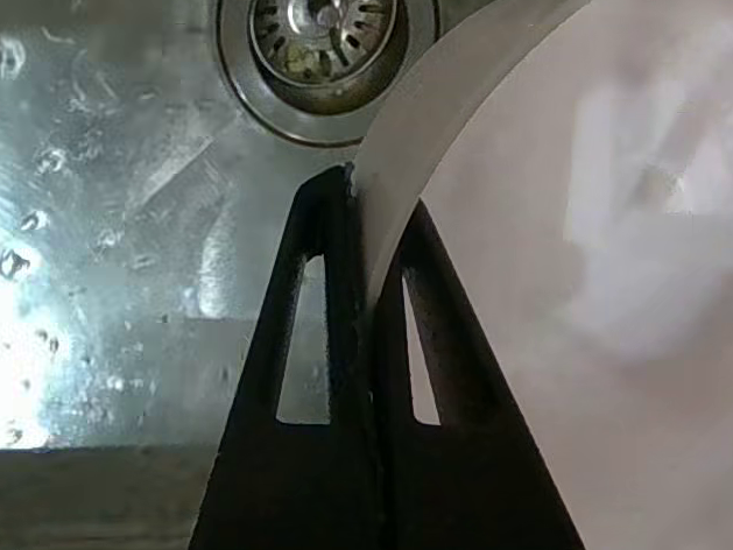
| 3D dist the drain strainer located at (325,15) to the spot at (331,111) | 0.05 meters. |
| closer to viewer the spot at (258,207) vs the spot at (65,56) | The spot at (65,56). |
| the drain strainer located at (325,15) distance from viewpoint | 0.37 meters. |
| more distant: the spot at (221,216) or the spot at (42,46) | The spot at (221,216). |
| the spot at (331,111) camera depth | 0.39 meters. |
